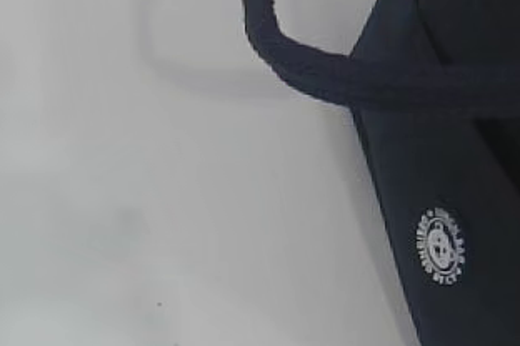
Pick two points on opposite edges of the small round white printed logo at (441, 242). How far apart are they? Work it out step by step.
Actual span ≈ 3.4 cm
Edge pixels: (441, 208), (441, 283)
Apparent span = 283 - 208 = 75 px
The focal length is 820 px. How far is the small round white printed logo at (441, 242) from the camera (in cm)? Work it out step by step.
Depth = focal length × actual span / apparent span = 820 × 3.4 / 75 = 37.2 cm
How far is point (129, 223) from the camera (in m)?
0.452
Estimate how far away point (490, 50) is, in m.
0.299
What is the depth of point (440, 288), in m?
0.368
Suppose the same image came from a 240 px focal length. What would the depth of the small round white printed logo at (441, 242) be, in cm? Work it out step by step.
Depth = focal length × actual span / apparent span = 240 × 3.4 / 75 = 10.9 cm
